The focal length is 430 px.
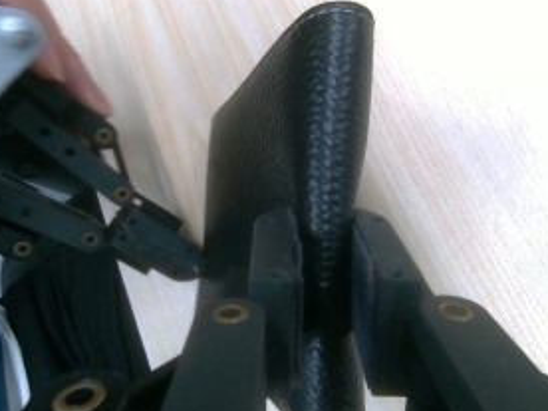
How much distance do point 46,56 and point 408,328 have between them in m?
0.139

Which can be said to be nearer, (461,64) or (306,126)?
(306,126)

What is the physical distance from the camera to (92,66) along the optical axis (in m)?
0.240

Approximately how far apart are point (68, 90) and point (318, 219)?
11.1cm

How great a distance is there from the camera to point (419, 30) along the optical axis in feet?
0.561

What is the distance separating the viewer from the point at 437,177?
16.2 cm

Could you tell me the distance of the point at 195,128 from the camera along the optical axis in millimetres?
208

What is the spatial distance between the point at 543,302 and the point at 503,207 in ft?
0.114

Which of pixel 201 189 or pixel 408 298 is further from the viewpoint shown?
pixel 201 189

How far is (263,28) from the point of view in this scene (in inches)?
7.85

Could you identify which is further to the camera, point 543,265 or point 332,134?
point 543,265

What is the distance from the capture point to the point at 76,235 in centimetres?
16.2

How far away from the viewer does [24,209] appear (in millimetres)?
153

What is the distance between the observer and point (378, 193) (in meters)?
0.170

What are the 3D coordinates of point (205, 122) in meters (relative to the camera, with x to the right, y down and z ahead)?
(-0.032, -0.039, 0.206)

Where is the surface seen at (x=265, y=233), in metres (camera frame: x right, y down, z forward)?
(-0.002, 0.006, 0.090)

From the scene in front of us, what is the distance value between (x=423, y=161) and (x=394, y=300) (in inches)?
4.08

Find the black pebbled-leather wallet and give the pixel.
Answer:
(296, 165)
